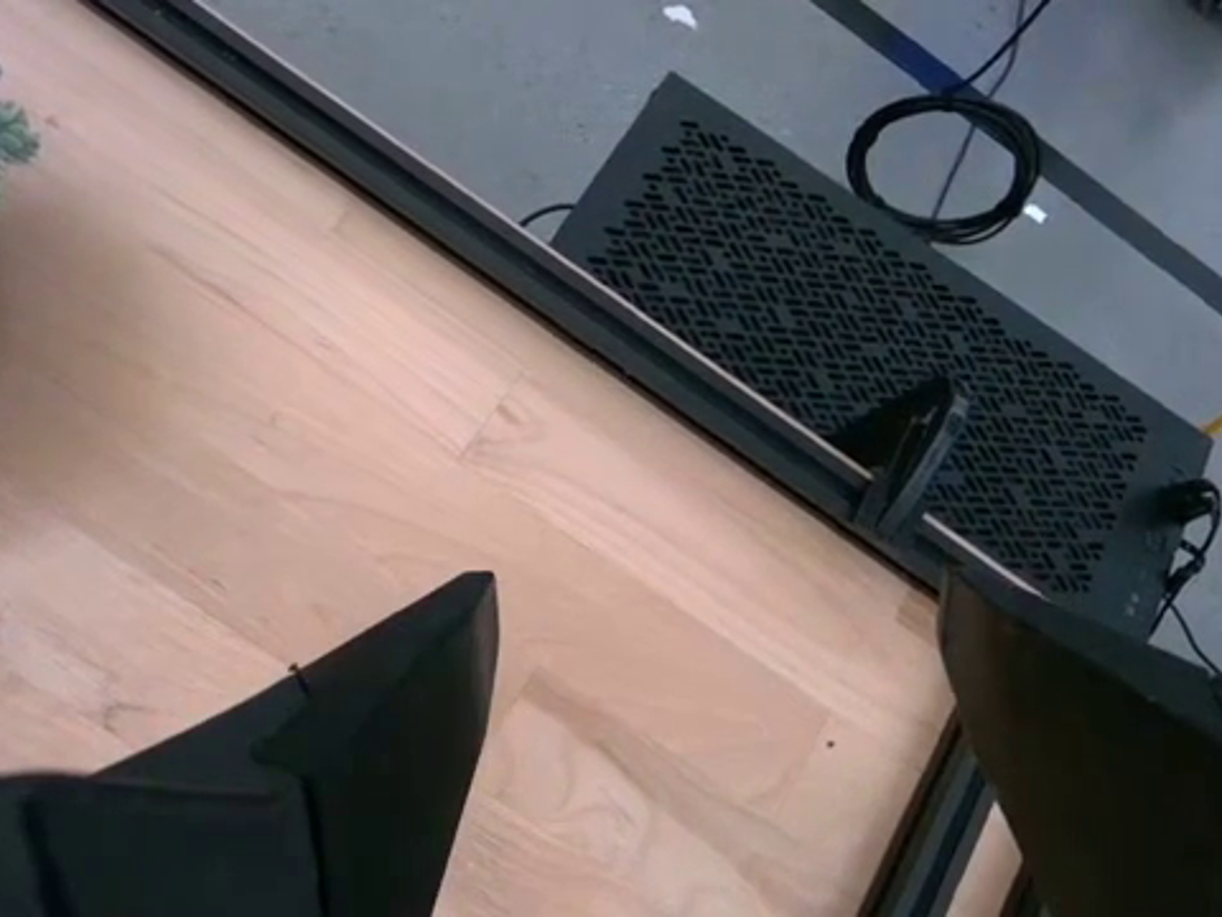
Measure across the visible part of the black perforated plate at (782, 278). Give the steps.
Actual size ≈ 59.0 cm
Opposite edges: (609, 158), (1172, 547)
Apparent size = √((1172 - 609)² + (547 - 158)²) = 684 px
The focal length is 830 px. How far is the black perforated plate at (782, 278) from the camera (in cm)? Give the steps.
Depth = focal length · actual size / apparent size = 830 · 59.0 / 684 = 71.6 cm
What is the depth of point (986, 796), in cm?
33.7
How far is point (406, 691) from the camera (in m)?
0.07
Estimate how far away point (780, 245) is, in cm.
70.8
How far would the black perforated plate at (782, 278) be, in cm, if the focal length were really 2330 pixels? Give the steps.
Depth = focal length · actual size / apparent size = 2330 · 59.0 / 684 = 201.0 cm
